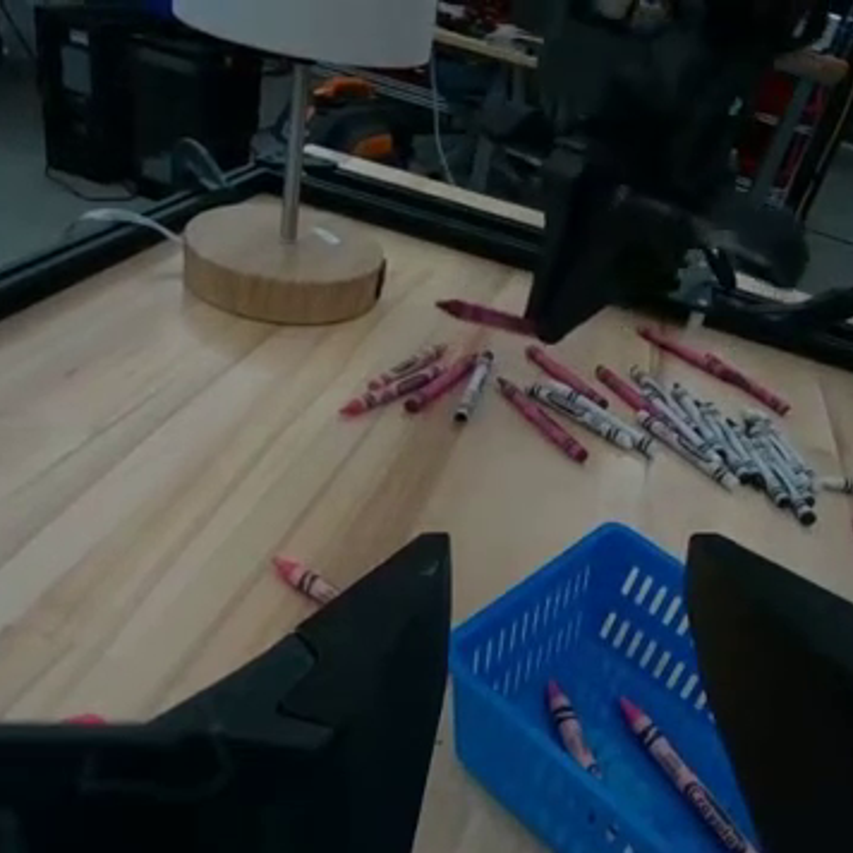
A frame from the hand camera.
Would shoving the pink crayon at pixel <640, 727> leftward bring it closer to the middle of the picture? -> yes
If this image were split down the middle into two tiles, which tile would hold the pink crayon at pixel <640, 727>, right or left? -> right
